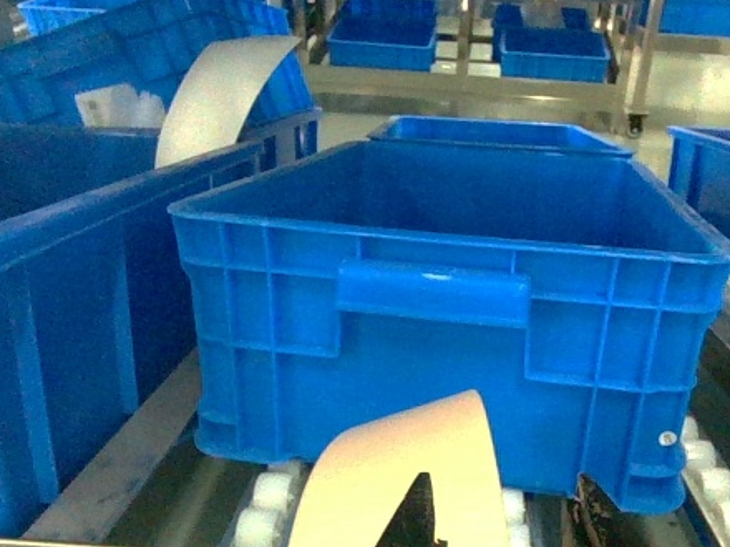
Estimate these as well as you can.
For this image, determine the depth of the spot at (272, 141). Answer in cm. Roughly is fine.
The depth is 82 cm.
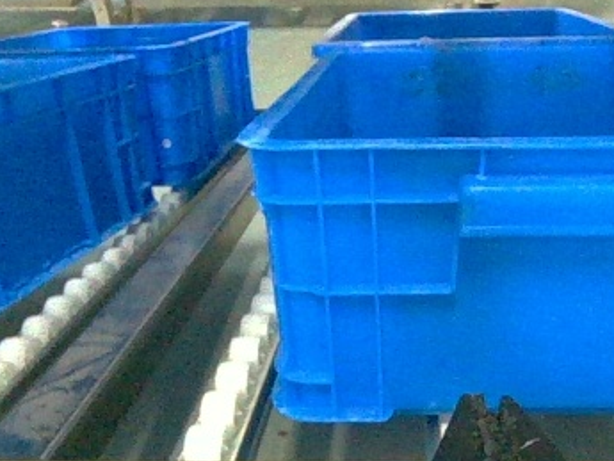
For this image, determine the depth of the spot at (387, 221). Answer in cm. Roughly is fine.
The depth is 35 cm.
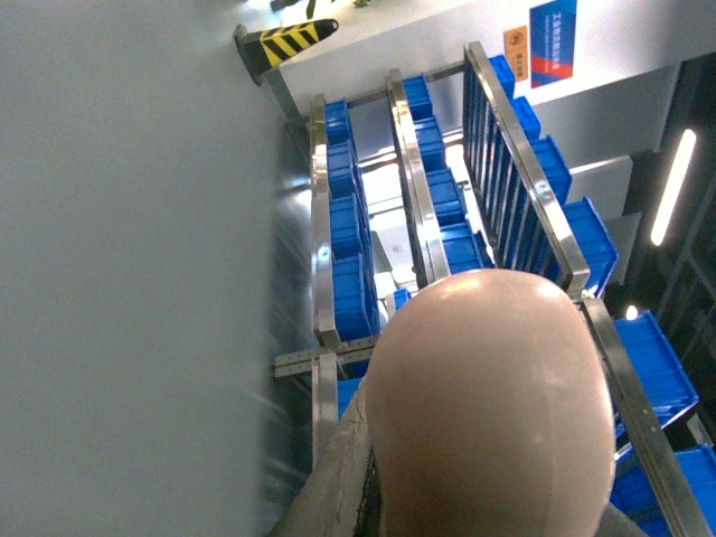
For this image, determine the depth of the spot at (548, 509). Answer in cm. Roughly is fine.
The depth is 6 cm.
